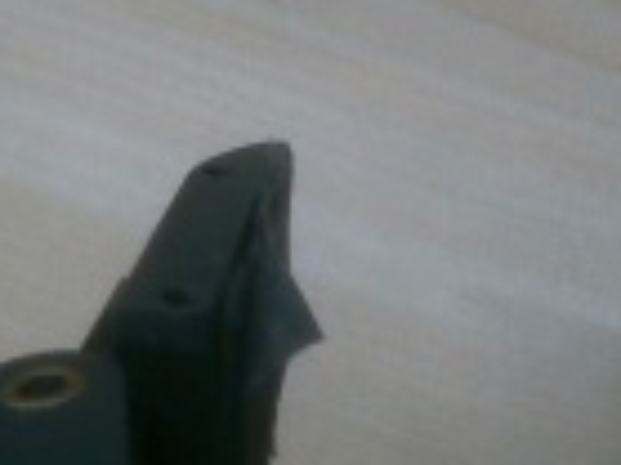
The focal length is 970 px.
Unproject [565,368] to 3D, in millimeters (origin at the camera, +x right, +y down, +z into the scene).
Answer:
(34, 18, 130)

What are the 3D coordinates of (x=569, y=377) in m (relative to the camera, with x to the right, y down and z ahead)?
(0.035, 0.019, 0.129)

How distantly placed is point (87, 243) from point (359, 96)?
48 millimetres

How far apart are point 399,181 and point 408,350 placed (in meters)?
0.026

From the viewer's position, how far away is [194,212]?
90 mm

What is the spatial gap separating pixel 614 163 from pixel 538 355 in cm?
3.0

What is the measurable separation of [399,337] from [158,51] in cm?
6.5

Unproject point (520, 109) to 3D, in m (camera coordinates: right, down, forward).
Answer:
(0.032, -0.019, 0.144)

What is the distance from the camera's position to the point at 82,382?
0.071 metres

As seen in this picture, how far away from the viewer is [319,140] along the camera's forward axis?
15.1 centimetres

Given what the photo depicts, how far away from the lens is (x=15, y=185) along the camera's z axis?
0.530 ft

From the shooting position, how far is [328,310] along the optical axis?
141 mm

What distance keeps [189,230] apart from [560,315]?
0.065m

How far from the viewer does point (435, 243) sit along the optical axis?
140 millimetres

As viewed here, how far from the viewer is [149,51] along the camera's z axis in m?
0.164

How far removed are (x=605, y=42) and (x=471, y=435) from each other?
6.2cm

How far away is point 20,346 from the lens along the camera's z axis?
0.151 m

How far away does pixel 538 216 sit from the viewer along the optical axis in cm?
13.8
